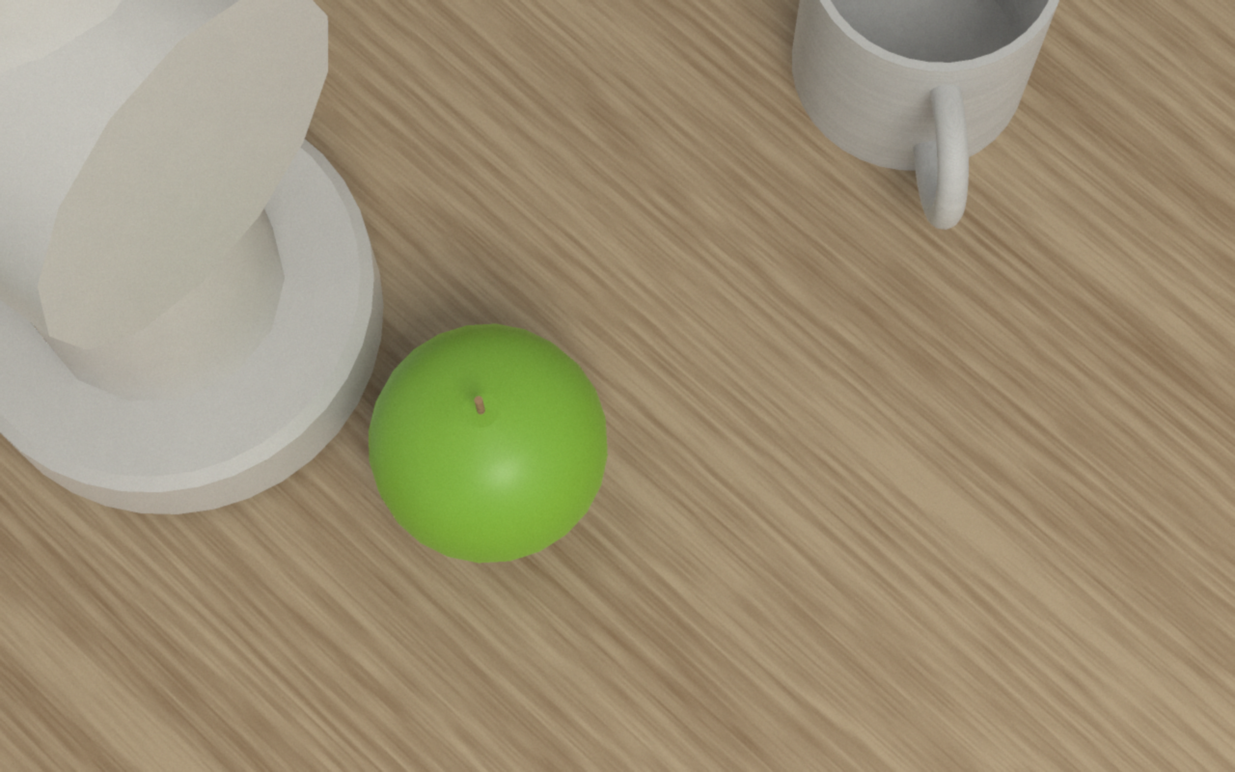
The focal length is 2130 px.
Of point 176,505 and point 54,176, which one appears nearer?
point 54,176

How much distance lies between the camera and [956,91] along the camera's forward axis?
0.667 m

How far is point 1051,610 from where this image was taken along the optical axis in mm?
682

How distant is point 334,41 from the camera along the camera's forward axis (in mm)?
747

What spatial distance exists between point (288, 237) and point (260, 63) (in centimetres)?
17.8

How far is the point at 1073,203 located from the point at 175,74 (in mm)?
355

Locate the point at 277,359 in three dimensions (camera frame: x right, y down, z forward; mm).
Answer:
(-107, -8, 674)

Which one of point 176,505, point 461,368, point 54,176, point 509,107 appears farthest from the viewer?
point 509,107

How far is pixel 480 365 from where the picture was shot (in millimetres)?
639

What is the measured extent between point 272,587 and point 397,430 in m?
0.083

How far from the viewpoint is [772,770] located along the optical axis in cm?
66.7

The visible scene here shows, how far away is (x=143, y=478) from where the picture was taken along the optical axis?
26.09 inches

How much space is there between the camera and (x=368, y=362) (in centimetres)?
69.4

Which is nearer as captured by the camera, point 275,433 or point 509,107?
point 275,433

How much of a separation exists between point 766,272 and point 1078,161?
11.5 cm

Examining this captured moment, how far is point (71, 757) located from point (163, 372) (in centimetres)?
12.8

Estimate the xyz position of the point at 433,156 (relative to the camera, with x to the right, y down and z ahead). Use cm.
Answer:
(-6.3, -7.9, 73.3)

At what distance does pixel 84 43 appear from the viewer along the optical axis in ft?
1.544

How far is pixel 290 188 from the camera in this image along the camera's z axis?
2.270ft

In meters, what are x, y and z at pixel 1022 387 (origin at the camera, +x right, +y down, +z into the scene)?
(0.134, 0.000, 0.705)

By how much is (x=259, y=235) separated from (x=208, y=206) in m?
0.103

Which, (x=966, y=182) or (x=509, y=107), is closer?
(x=966, y=182)

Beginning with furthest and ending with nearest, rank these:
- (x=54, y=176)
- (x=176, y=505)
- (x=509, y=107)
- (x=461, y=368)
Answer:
(x=509, y=107) → (x=176, y=505) → (x=461, y=368) → (x=54, y=176)
